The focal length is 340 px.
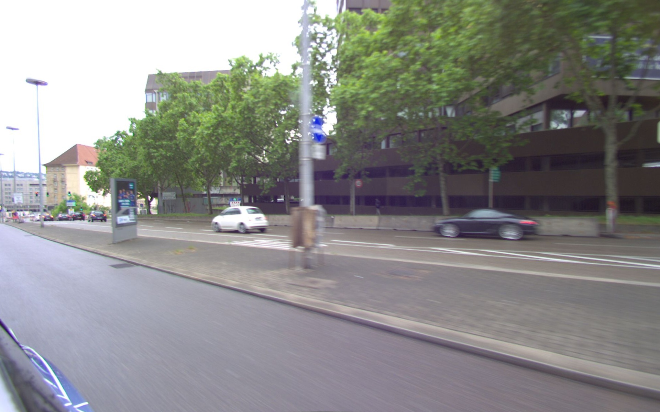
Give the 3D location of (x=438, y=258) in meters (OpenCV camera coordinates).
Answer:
(2.96, 1.35, 8.90)

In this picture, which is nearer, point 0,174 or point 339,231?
point 339,231

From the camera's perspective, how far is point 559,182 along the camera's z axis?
2213 centimetres

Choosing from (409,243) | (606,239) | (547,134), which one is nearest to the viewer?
(409,243)

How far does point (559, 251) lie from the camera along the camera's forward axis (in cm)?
1014

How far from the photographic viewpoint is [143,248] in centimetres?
1245

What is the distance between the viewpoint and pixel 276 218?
745 inches

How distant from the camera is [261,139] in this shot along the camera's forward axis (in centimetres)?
3755

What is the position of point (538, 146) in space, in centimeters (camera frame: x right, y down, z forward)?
(1425, -377, 2293)

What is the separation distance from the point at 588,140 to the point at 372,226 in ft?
46.6

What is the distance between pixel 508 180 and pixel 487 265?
63.6ft

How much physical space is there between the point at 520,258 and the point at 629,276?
2.48 metres

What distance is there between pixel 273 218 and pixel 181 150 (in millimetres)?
24780

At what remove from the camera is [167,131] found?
3857 centimetres

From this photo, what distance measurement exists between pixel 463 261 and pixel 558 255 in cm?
316

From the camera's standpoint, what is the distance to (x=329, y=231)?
2129cm

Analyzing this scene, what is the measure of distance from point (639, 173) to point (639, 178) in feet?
0.81

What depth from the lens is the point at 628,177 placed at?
19847mm

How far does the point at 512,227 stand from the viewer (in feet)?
44.4

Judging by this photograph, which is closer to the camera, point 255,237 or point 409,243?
point 409,243

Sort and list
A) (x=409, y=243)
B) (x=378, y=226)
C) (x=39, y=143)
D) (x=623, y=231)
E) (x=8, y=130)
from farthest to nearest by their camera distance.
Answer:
(x=8, y=130) → (x=39, y=143) → (x=378, y=226) → (x=623, y=231) → (x=409, y=243)

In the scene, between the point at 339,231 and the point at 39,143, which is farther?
the point at 39,143

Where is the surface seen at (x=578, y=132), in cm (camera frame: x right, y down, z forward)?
(1579, -439, 2140)
